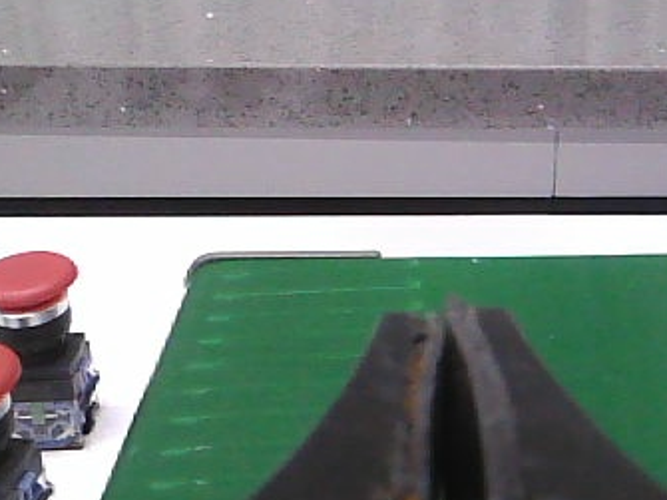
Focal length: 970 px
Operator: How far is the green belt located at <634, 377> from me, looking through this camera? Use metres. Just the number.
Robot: 0.330
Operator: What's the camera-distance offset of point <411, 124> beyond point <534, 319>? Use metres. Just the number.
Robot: 0.211
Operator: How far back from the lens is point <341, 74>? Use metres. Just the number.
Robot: 0.560
